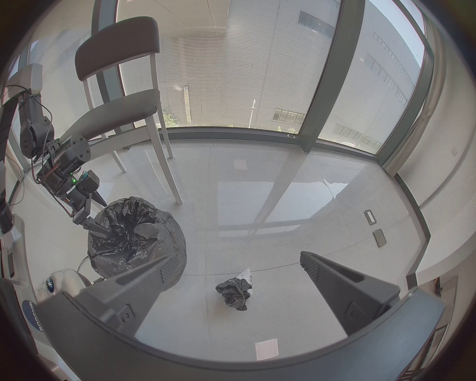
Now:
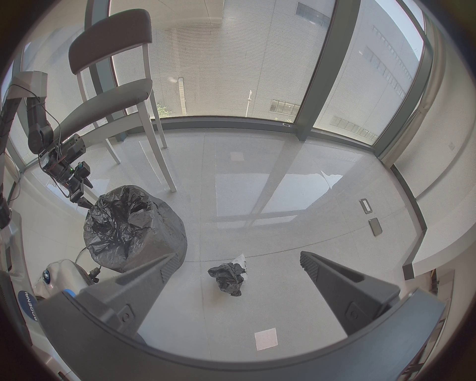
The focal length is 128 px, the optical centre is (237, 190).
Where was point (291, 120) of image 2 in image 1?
[296, 130]
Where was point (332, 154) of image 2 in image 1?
[336, 164]
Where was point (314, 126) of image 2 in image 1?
[319, 136]
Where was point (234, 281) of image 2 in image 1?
[241, 296]
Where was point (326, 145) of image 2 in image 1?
[329, 154]
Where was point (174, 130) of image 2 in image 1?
[180, 140]
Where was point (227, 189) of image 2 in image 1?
[232, 201]
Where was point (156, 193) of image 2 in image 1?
[161, 204]
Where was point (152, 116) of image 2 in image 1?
[159, 125]
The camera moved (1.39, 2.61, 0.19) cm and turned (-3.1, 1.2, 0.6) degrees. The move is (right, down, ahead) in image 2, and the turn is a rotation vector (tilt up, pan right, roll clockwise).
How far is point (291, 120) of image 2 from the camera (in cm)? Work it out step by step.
Same point in image 1: (296, 130)
Lens distortion: too large to triangulate
Estimated depth ≈ 101.4 cm
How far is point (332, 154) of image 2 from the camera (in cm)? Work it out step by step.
Same point in image 1: (336, 164)
Lens distortion: too large to triangulate
Estimated depth ≈ 96.9 cm
